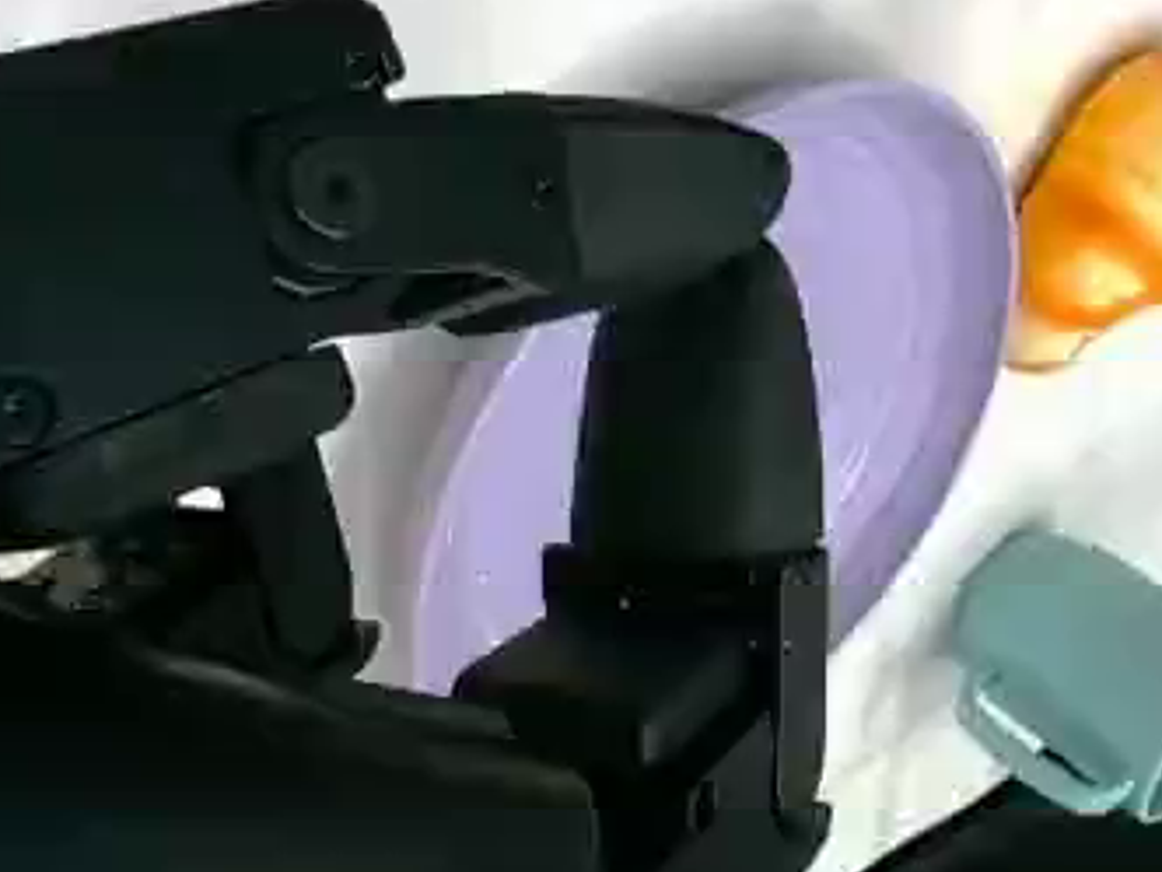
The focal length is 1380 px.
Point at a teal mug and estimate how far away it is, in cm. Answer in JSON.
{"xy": [1111, 691], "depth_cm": 47.1}
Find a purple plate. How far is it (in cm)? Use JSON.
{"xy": [890, 229], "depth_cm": 35.0}
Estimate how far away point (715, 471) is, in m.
0.12
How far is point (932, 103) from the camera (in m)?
0.31
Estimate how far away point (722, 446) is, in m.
0.12
